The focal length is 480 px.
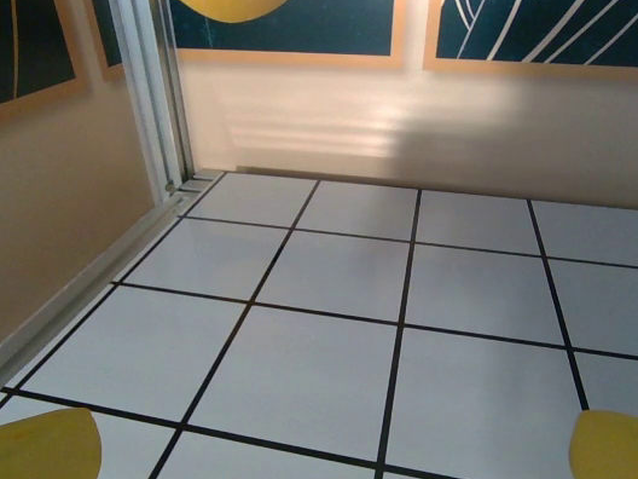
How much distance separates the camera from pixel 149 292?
0.33 meters

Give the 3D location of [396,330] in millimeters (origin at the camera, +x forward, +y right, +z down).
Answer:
(294, 49, 57)

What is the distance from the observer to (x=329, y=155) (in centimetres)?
50.5

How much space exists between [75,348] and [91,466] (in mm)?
222

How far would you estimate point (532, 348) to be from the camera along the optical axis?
10.95 inches

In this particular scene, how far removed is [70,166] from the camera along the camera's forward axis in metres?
0.41

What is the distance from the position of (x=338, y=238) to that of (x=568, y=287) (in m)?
0.17

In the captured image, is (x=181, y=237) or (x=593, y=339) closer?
(x=593, y=339)

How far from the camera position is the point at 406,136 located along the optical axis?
0.48 meters

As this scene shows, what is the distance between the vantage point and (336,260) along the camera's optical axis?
14.28 inches

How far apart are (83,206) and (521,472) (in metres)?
0.39

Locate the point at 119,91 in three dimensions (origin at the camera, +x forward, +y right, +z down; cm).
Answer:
(46.4, -19.1, -14.1)

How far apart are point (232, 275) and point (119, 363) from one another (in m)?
0.10

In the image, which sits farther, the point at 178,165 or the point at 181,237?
the point at 178,165

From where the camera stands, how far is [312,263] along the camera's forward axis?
0.36 metres

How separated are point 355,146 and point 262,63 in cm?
12.3

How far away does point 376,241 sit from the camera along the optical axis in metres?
0.39

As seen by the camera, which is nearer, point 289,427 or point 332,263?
point 289,427

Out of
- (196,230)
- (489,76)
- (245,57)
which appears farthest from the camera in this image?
(245,57)

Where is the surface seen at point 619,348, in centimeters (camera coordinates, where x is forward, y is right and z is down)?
(27.7, 17.9, 6.5)

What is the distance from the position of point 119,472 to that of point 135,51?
0.39 metres

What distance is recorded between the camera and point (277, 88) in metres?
0.49

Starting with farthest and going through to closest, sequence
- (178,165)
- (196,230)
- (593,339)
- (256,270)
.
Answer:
(178,165)
(196,230)
(256,270)
(593,339)
